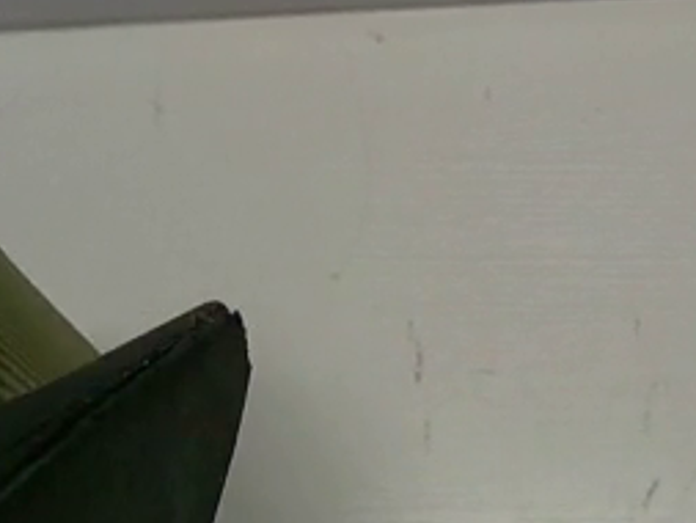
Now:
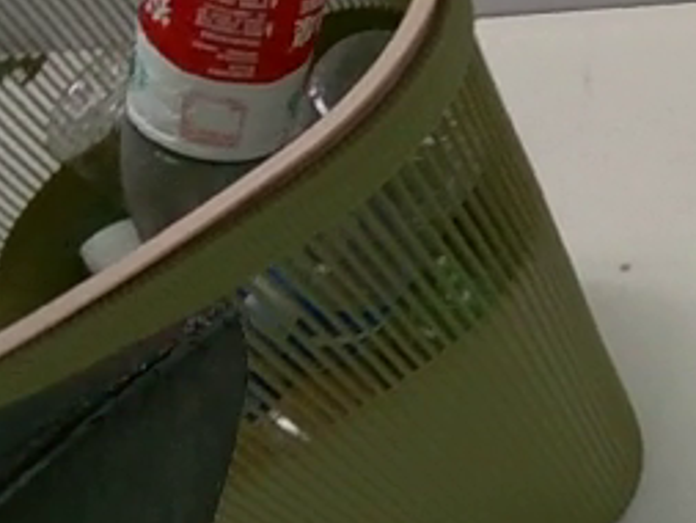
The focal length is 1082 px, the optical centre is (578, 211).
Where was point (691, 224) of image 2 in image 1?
[277, 289]
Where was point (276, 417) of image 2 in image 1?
out of view
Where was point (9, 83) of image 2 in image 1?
out of view
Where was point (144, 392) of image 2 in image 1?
on the gripper
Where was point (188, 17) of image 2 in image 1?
out of view
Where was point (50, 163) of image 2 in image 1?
out of view
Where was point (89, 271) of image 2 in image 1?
out of view
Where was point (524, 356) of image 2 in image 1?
out of view
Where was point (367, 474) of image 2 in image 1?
out of view
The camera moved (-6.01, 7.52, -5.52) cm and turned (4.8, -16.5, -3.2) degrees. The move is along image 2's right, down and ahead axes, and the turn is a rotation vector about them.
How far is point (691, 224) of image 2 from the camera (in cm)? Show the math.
Match in image 1: (277, 289)
Lens distortion: small
With the camera's turn undone = (277, 289) rotated by (-4.8, 16.5, 3.2) degrees = (589, 369)
Shift in y = 369 - 224 = 145 px
Pixels from centre = 369 - 211 = 158 px
Depth = (focal length * move down - pixels from centre * move ahead) / shift = (1082 * 7.52 - 158 * (-5.52)) / 145 = (8136.64 - (-872.16)) / 145 = 9008.8 / 145 = 62.1 cm
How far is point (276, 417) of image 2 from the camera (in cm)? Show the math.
Match in image 1: out of view, so can't triangulate
Depth by eye ≈ 34.5 cm
